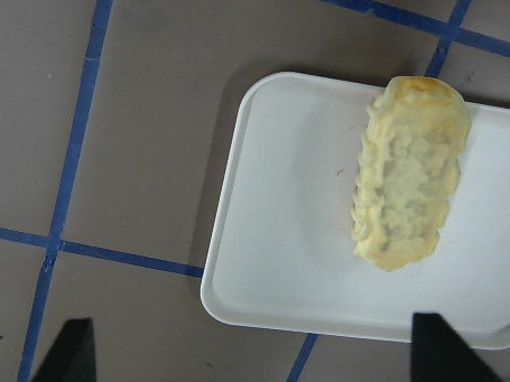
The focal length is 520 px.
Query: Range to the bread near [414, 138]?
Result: Depth: 339 millimetres.
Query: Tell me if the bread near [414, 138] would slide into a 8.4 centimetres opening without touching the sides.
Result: Yes.
